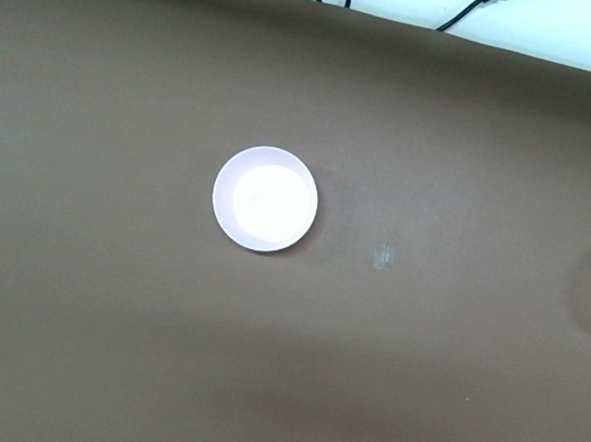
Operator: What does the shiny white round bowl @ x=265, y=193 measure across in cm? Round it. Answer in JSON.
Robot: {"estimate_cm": 12}
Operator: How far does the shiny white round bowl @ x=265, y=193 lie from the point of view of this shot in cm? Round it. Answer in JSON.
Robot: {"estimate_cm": 60}
